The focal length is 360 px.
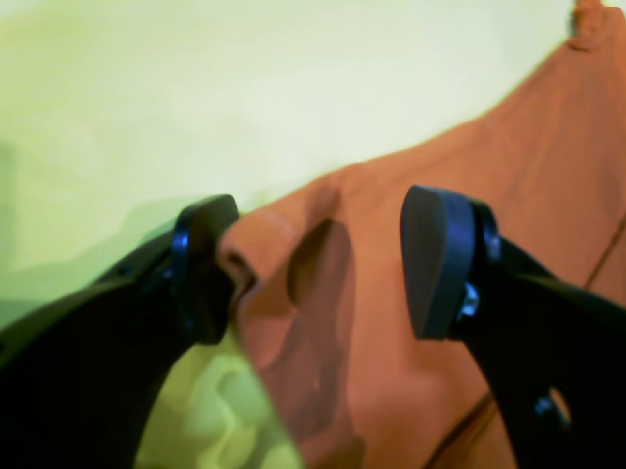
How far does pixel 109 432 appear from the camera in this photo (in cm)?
7.0

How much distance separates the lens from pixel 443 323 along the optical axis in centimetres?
8.4

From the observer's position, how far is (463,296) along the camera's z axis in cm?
8.0

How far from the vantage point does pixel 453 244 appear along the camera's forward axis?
0.252 feet
